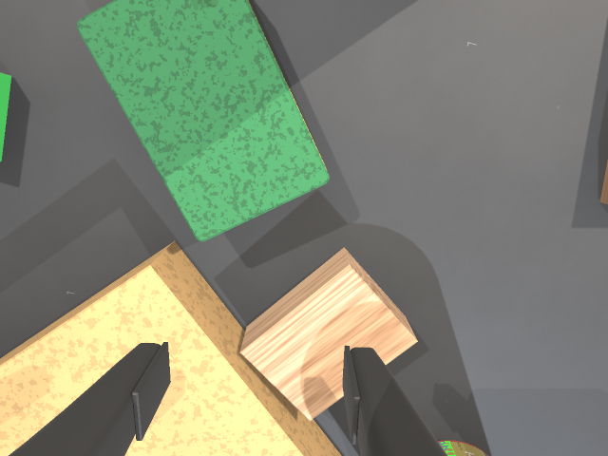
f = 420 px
> How far off is the block @ (321, 332) from whoever took this picture? Tell me briefly.
Depth: 20 cm.
> Note to self: check how much farther the spot at pixel (329, 411) is from the camera than the spot at pixel (135, 99). Tell me briefly.
Around 8 cm deeper.
> Please report the distance between the lens and the spot at pixel (388, 313). Tell me briefly.
The spot at pixel (388, 313) sits about 19 cm away.
> From where this photo was taken, how far away is the spot at pixel (393, 28)? Tell me briefly.
The depth is 19 cm.
> Let me check the distance from the spot at pixel (358, 78) to the sponge @ (206, 106). Tell me briefly.
I get 7 cm.
> In this image, which is closer: the spot at pixel (451, 106) or the sponge @ (206, 106)? Tell me briefly.
Pretty sure it's the sponge @ (206, 106).
